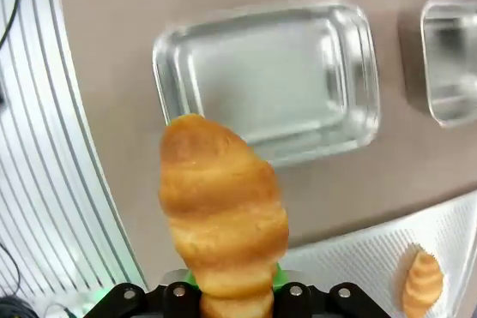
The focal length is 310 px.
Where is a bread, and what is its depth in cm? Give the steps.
Location: (219, 192)
Edges: (177, 250), (286, 218)
Span in the image = √((286 - 177)² + (250 - 218)²) = 114 px
True span ≈ 4.0 cm
Depth = focal length × true span / span in the image = 310 × 4.0 / 114 = 10.9 cm
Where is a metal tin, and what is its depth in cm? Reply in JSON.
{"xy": [283, 74], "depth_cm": 29.2}
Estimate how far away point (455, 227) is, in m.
0.391
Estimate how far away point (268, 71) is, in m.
0.290
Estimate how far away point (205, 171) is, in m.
0.100
